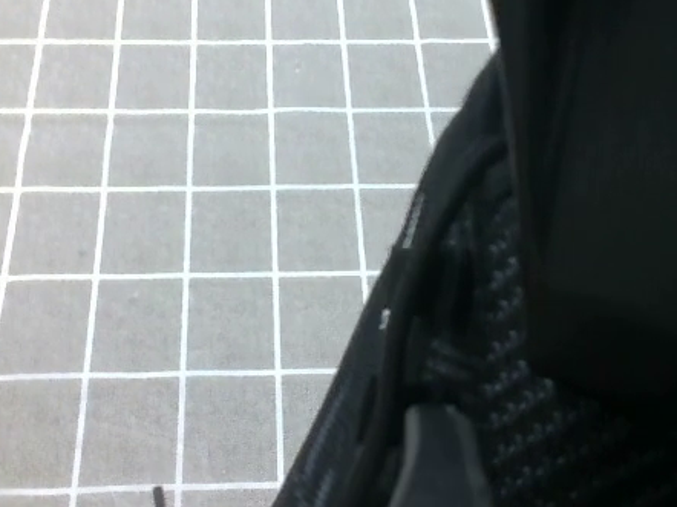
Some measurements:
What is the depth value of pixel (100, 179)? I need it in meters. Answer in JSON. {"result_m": 0.430}
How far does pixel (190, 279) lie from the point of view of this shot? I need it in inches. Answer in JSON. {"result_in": 15.8}
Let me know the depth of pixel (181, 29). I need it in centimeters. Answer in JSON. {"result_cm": 48.7}
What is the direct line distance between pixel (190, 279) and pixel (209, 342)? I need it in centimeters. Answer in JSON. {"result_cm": 3.2}
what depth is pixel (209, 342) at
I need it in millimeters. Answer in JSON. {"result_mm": 385}
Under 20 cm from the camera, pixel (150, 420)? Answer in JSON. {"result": false}
